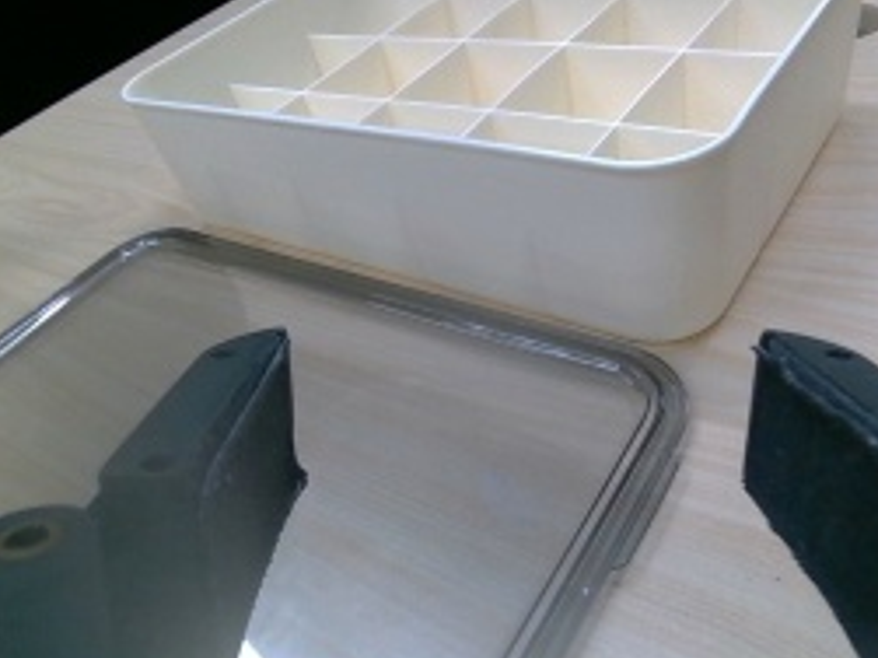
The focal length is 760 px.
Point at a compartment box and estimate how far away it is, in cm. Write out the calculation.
Pixel: (512, 117)
Edge pixels: (165, 155), (829, 126)
Apparent size = sqrt((829 - 165)^2 + (155 - 126)^2) = 665 px
Actual size: about 29.0 cm
Distance = focal length * actual size / apparent size = 760 * 29.0 / 665 = 33.1 cm
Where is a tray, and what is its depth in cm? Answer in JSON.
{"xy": [494, 425], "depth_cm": 25.4}
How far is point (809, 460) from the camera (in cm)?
8.6
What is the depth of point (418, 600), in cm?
21.3
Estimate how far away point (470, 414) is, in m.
0.260
